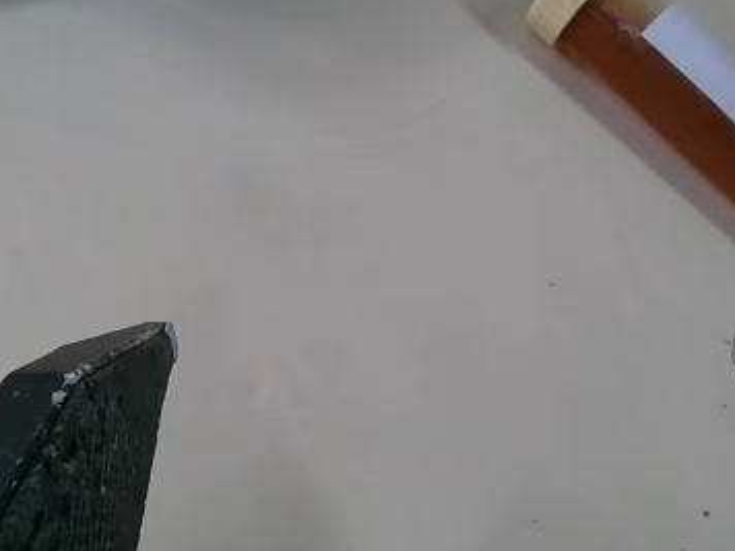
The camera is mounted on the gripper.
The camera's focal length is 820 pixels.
depth of the surface at [372, 358]
Answer in inches. Answer in a sentence.
=> From the viewpoint of this photo, the surface at [372, 358] is 6.4 inches away.
Identify whichever of the surface at [698, 296] and the surface at [226, 283] lies farther from the camera. Answer in a sentence.
=> From the camera's viewpoint, the farther of the surface at [698, 296] and the surface at [226, 283] is the surface at [698, 296].
Let me know the depth of the surface at [89, 527]. Answer in inches. Answer in a sentence.
=> From the lens, the surface at [89, 527] is about 2.9 inches away.
